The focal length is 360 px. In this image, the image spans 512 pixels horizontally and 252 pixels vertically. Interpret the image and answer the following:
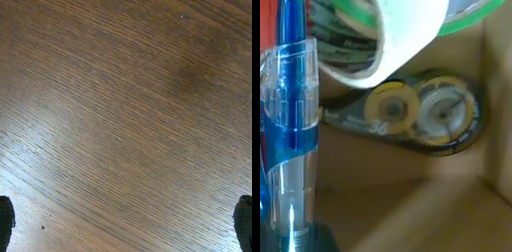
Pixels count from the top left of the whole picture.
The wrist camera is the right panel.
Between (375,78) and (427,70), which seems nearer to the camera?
(375,78)

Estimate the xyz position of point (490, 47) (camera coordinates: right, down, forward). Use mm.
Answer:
(53, -42, 208)

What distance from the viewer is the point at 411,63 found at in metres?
0.206

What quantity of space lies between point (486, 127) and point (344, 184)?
0.087m

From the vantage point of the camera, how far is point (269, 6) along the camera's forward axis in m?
0.139

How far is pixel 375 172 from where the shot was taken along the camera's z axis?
222 mm

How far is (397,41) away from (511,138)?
0.357 feet

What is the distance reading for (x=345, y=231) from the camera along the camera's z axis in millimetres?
185

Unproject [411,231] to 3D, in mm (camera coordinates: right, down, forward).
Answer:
(11, 51, 188)

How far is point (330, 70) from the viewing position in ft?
0.520

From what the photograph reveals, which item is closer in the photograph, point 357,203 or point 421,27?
point 421,27

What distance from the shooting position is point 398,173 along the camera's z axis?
0.227 m

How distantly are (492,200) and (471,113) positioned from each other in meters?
0.048

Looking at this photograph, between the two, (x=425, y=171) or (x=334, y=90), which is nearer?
(x=334, y=90)

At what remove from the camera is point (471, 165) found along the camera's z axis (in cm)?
24.0

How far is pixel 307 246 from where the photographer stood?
83 millimetres

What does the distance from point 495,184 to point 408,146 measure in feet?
0.175

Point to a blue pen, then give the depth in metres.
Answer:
(288,109), 0.075 metres
